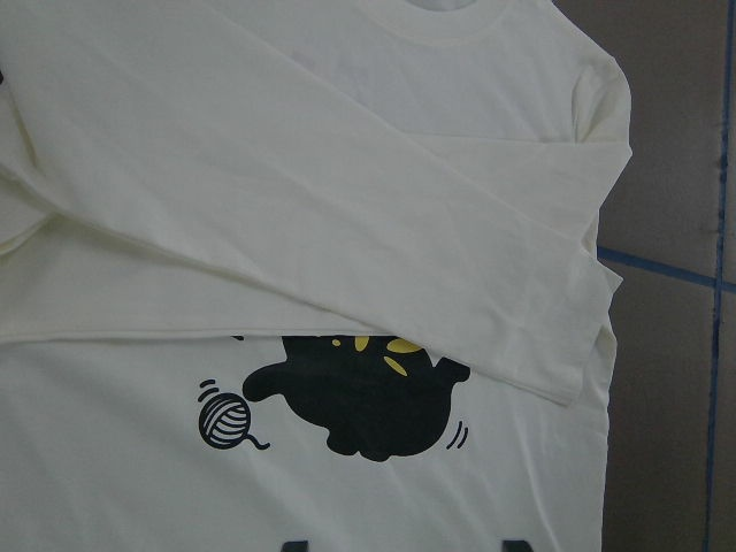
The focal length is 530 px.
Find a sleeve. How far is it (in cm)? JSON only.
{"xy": [205, 150], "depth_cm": 31.4}
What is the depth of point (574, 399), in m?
0.440
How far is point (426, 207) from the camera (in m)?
0.384
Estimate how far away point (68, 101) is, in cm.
28.1
